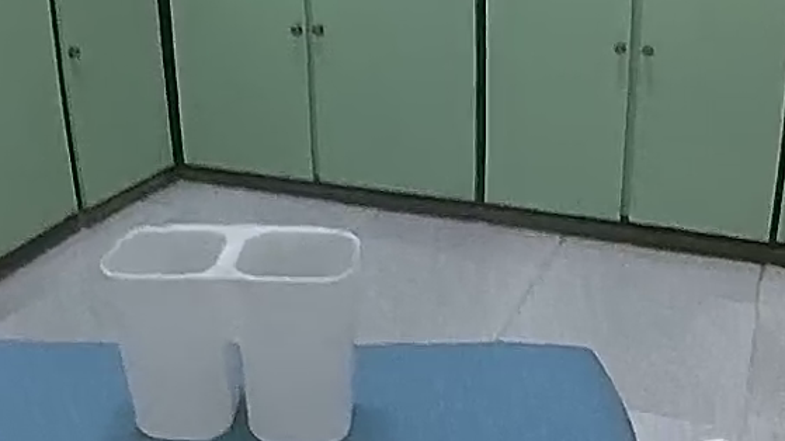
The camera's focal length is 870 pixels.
Query: is the white two-compartment holder at [233, 333] less than 30 centimeters across
Result: yes
Query: what sideways direction should the white two-compartment holder at [233, 333] move in to be centred in the image horizontally?
Result: right
